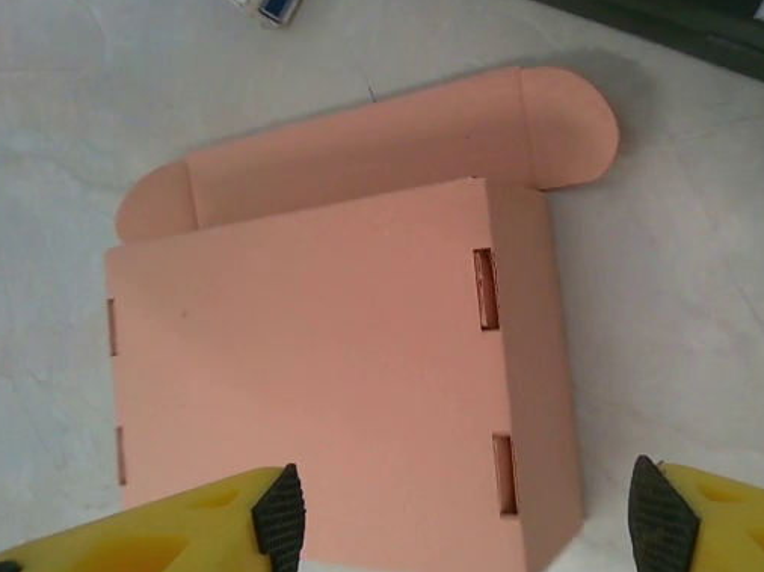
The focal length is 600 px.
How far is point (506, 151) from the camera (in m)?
0.186
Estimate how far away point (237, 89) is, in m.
0.241
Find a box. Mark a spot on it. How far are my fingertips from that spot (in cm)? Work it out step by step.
Where the fingertips would meet: pixel (466, 497), depth ≈ 9.3 cm
Box: pixel (320, 379), depth ≈ 16.6 cm
Ahead = object depth − fingertip depth = 16.6 − 9.3 = 7.3 cm
Right of the fingertips ≈ -4.0 cm
Down from the fingertips ≈ -0.5 cm
Distance = √(ahead² + right² + down²) = √(7.3² + (-4.0)² + (-0.5)²) = 8.3 cm
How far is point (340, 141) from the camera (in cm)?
21.6
